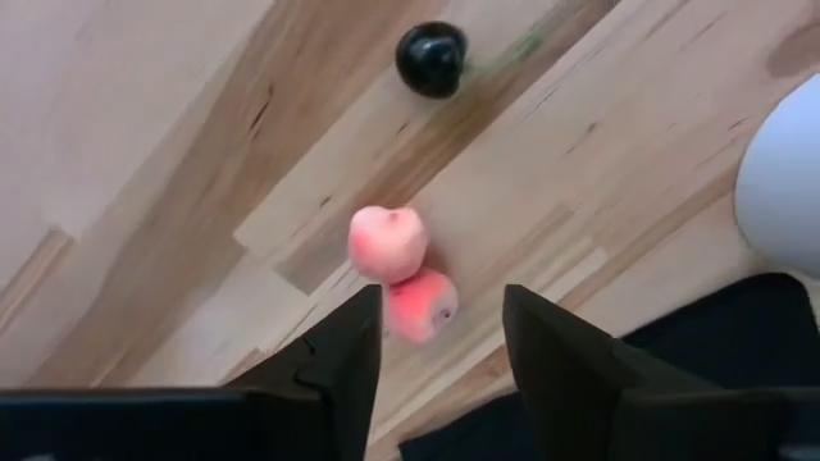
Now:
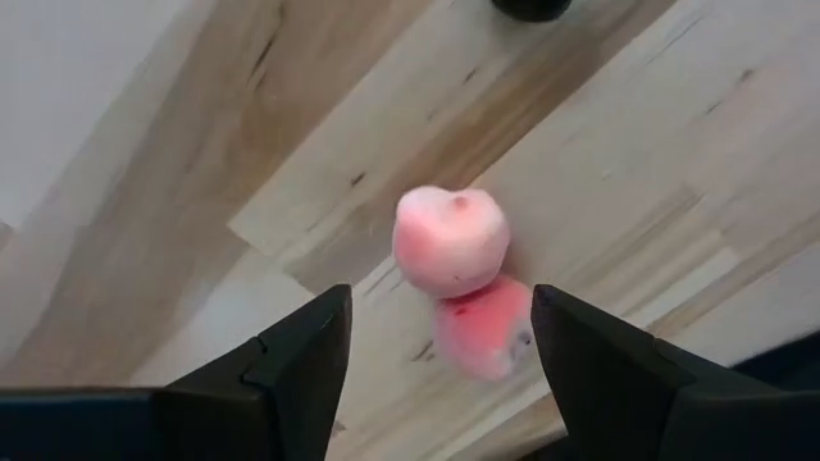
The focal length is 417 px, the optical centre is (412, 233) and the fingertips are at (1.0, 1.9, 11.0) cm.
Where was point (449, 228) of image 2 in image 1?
[385, 234]
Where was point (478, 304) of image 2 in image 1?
[409, 288]
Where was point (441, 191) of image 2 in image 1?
[382, 209]
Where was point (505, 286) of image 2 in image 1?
[428, 275]
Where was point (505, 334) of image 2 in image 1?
[429, 309]
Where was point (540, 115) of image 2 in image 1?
[453, 154]
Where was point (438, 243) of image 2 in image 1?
[378, 245]
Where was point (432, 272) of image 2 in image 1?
[374, 265]
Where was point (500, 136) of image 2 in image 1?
[426, 168]
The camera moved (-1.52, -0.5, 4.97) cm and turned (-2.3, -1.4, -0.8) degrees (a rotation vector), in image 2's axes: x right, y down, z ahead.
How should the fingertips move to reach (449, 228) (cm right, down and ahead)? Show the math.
Same point in image 1: (385, 234)
Lens distortion: small
With the camera's turn undone = (385, 234) rotated by (2.3, 1.4, 0.8) degrees = (395, 217)
Disparity in x = 395 - 449 = -54 px
Pixels from centre = 395 - 412 = -17 px
Depth = (focal length × move right - pixels from centre × move ahead) / disparity = (417 × (-1.52) - (-17) × 4.97) / (-54) = (-633.84 - (-84.49)) / (-54) = -549.35 / (-54) = 10.2 cm
Right of the camera = (x - centre x) × depth / focal length = (449 - 412) × 10.2 / 417 = 0.9 cm
Down from the camera = (y - centre y) × depth / focal length = (228 - 233) × 10.2 / 417 = -0.1 cm
From the fingertips = (right, down, depth) - fingertips = (0.9, -0.1, 10.2) - (1.0, 1.9, 11.0) = (-0.1, -2.0, -0.8) cm
Between the fingers? no
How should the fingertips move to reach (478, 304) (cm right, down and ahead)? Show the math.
Same point in image 1: (409, 288)
Lens distortion: small
With the camera's turn undone = (409, 288) rotated by (2.3, 1.4, 0.8) degrees = (419, 271)
Disparity in x = 419 - 478 = -59 px
Pixels from centre = 419 - 412 = 7 px
Depth = (focal length × move right - pixels from centre × move ahead) / disparity = (417 × (-1.52) - 7 × 4.97) / (-59) = (-633.84 - 34.79) / (-59) = -668.63 / (-59) = 11.3 cm
Right of the camera = (x - centre x) × depth / focal length = (478 - 412) × 11.3 / 417 = 1.8 cm
Down from the camera = (y - centre y) × depth / focal length = (304 - 233) × 11.3 / 417 = 1.9 cm
From the fingertips = (right, down, depth) - fingertips = (1.8, 1.9, 11.3) - (1.0, 1.9, 11.0) = (0.8, 0.0, 0.3) cm
Between the fingers? yes
